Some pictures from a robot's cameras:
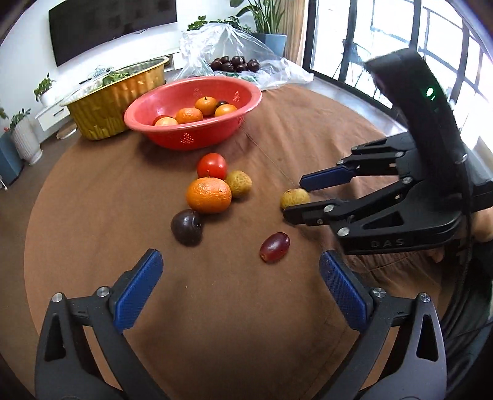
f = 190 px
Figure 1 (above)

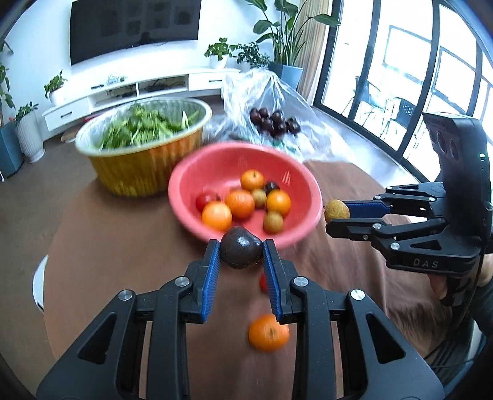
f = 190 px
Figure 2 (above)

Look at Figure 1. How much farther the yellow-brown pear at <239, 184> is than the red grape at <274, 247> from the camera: 3.3cm.
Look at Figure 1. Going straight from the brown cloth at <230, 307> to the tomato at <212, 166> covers 13.0cm.
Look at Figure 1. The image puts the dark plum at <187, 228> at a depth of 14.9cm.
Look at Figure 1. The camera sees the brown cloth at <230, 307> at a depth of 12.5cm.
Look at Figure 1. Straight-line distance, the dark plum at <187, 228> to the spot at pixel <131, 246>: 6.3cm.
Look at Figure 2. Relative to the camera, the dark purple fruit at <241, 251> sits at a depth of 11.1cm.
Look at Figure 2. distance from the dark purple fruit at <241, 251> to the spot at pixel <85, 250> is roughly 23.7cm
